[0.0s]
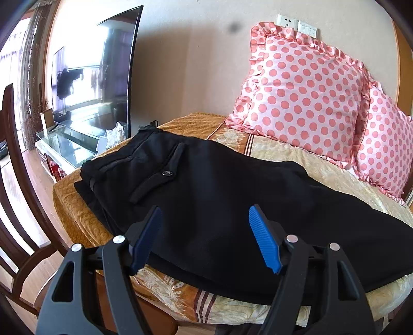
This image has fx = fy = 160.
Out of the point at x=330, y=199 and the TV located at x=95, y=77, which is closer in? the point at x=330, y=199
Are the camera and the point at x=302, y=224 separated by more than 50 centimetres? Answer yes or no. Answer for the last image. no
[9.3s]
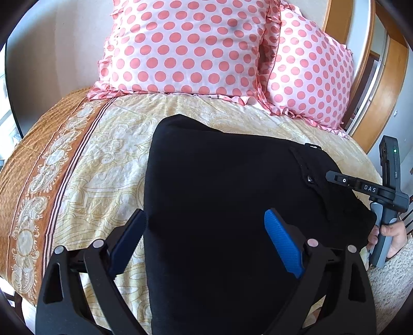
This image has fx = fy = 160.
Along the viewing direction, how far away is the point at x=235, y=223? 13.3 centimetres
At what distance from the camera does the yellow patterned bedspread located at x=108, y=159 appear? 19.6 centimetres
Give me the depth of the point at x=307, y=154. 23.3 centimetres
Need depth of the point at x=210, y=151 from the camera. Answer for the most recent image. 18.4 centimetres
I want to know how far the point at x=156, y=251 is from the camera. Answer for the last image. 10.3 centimetres
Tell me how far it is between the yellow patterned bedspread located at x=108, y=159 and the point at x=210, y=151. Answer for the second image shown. 14.4 centimetres
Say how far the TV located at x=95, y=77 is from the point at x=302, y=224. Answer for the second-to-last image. 101.8 centimetres
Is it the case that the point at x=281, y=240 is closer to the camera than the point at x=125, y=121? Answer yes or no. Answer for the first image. yes
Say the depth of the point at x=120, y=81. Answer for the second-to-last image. 55.8 centimetres
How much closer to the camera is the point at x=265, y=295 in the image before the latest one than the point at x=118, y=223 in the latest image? 4.3 centimetres
